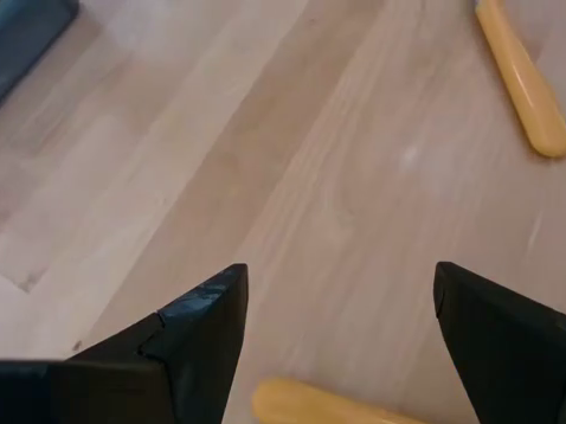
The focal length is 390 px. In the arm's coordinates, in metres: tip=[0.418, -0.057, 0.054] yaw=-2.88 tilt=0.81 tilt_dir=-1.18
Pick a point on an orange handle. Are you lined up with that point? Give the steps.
Orange handle: at (326, 406)
Spot straight below the gripper: (344, 321)
Offset right in the image ≈ -0.009 m
Offset up in the image ≈ -0.033 m
Image right, in the arm's axes = (cos(yaw), sin(yaw)) = (cos(-2.88), sin(-2.88)) = (-0.966, -0.259)
Image up, in the arm's axes = (-sin(yaw), cos(yaw)) = (0.259, -0.966)
Move = offset right × image right + offset up × image up = -0.009 × (-0.966, -0.259) + (-0.033) × (0.259, -0.966) = (0.000, 0.034) m
New position = tip + move = (0.418, -0.057) + (0.000, 0.034) = (0.418, -0.023) m
Distance to move = √(0.000² + 0.034²) = 0.034 m
Lined up (within 0.02 m)? 0.034 ≥ 0.02, so no
